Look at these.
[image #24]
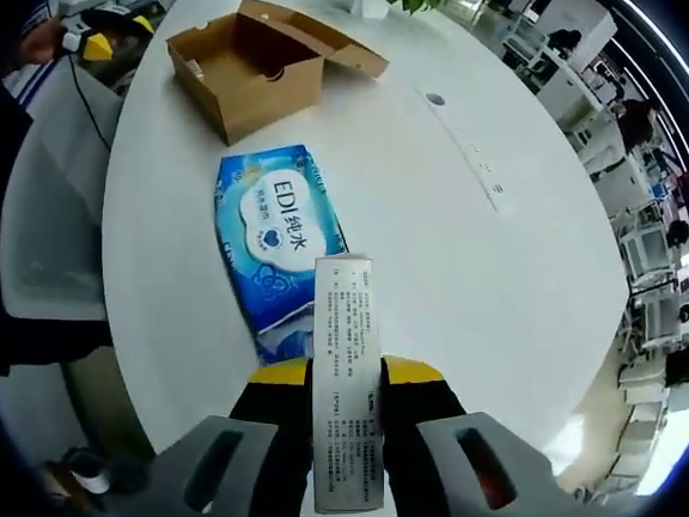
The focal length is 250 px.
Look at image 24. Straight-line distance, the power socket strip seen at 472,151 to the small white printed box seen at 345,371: 42.6 cm.
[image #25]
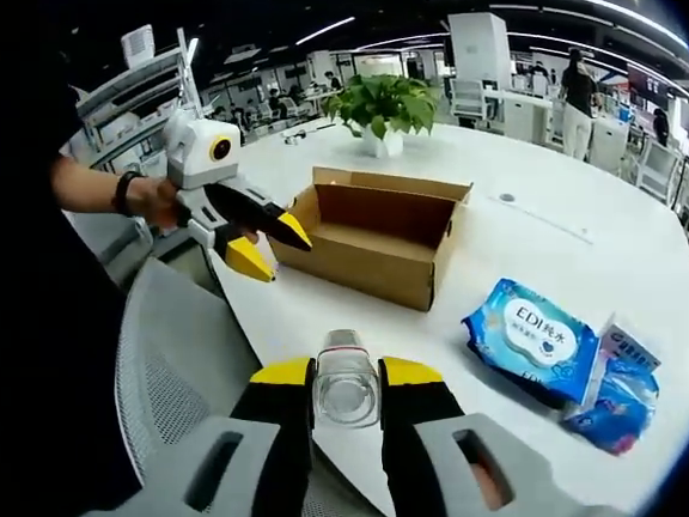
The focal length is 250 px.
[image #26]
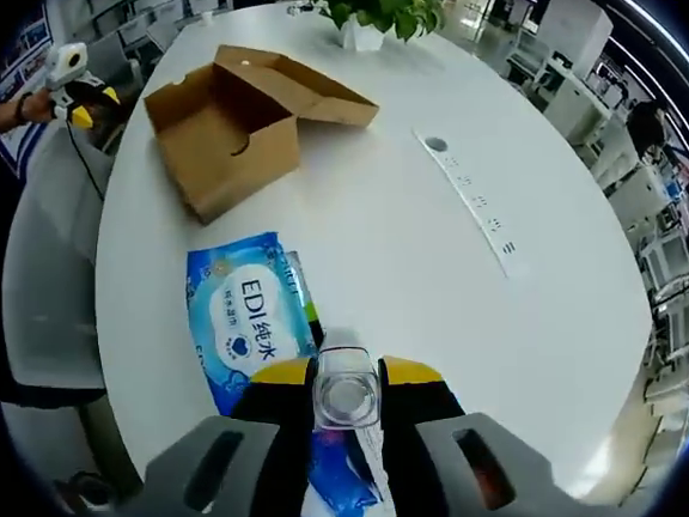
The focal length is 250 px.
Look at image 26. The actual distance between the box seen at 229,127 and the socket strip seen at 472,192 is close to 41.6 cm.
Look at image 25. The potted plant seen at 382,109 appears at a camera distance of 64.5 cm.
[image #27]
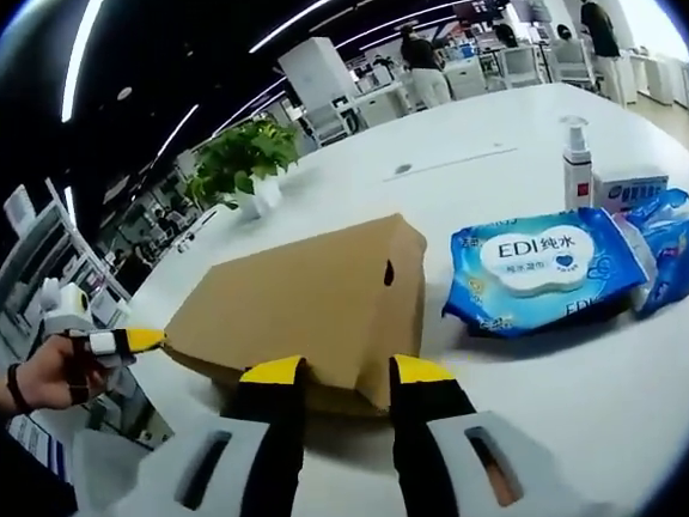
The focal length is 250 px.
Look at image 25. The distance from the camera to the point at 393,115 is 65.1 cm.
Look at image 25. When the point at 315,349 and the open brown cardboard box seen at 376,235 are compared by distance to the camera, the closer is the point at 315,349.
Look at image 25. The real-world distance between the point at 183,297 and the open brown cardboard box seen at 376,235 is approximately 35.2 cm.
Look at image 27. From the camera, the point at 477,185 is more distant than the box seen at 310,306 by 18.6 cm.
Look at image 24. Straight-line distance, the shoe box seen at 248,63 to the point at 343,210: 35.6 cm.
